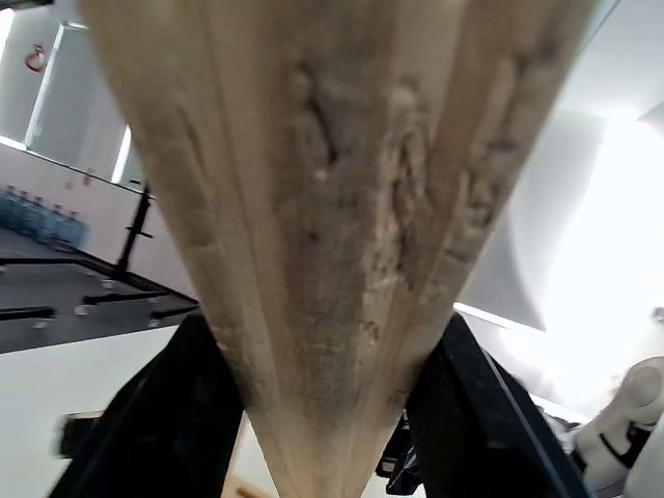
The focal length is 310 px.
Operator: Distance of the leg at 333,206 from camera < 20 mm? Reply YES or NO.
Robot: NO
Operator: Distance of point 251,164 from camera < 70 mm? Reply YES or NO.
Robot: YES
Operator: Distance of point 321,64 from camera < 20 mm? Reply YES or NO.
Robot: NO
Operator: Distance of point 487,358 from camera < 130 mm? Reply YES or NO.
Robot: YES
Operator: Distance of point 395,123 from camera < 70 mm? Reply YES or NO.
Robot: YES
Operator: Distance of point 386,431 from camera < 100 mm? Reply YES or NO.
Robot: YES
